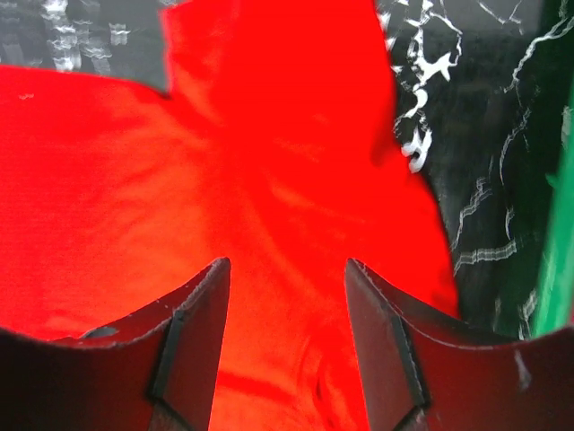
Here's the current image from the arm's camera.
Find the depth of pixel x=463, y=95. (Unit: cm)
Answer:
20.4 centimetres
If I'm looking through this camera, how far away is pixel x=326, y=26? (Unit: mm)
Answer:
223 millimetres
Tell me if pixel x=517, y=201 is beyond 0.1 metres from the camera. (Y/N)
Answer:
Y
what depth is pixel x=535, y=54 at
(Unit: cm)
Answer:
18.5 centimetres
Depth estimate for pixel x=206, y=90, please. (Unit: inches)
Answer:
10.7 inches
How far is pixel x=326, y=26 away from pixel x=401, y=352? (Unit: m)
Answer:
0.211 metres
